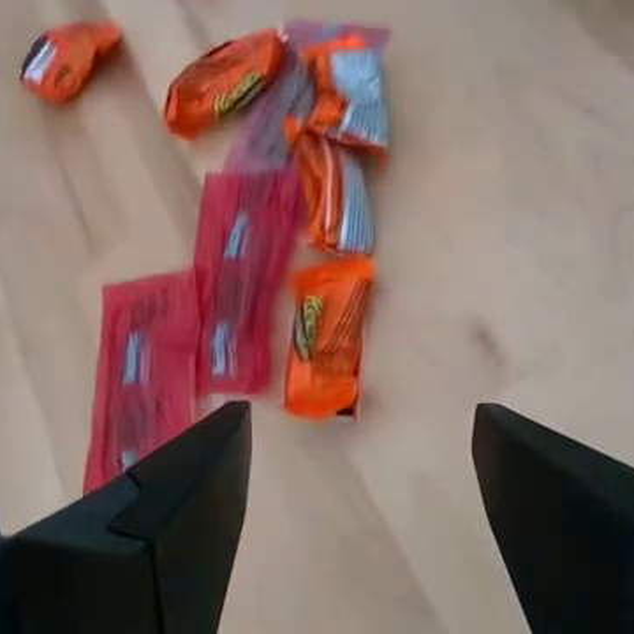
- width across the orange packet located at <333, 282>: 1.2 inches
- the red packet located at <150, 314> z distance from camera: 11.3 inches
